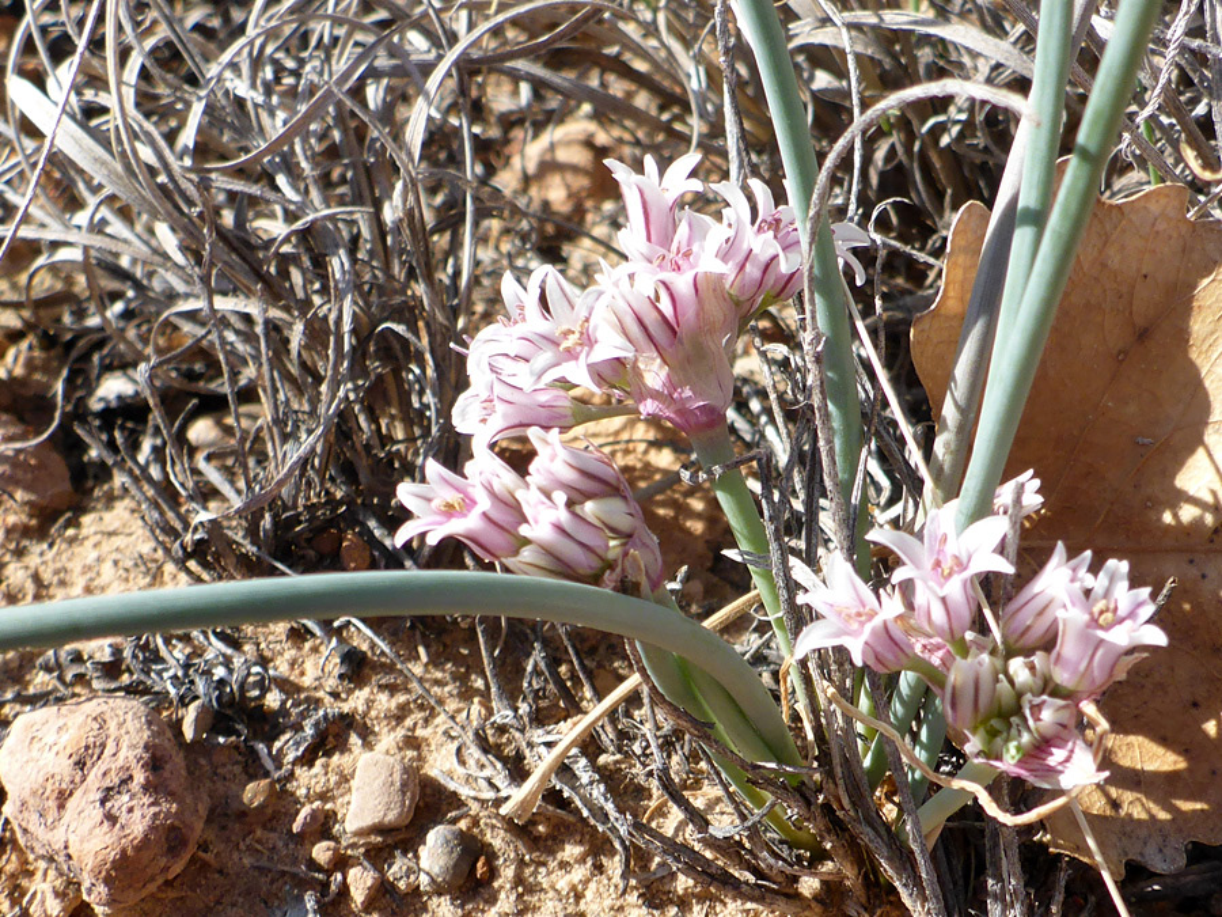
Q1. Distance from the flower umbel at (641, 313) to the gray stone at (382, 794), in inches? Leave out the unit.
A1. 2.8

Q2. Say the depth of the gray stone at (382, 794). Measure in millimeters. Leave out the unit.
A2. 188

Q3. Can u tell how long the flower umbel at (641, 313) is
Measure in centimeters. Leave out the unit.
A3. 4.2

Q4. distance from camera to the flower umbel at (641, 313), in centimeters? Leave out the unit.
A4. 14.7

